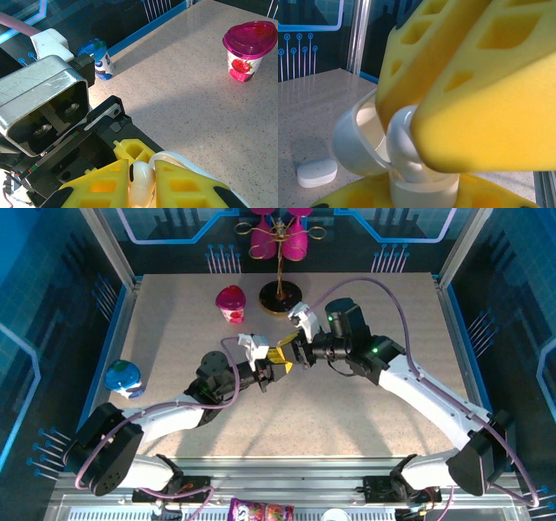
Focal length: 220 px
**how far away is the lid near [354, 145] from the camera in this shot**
53 mm

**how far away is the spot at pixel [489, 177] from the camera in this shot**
463 mm

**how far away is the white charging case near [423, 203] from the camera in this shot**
56 mm

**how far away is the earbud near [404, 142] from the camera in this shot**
50 mm

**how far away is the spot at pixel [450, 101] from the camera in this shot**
40 mm

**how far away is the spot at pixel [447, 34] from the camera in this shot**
63 mm

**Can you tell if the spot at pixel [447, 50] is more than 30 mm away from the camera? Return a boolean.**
true

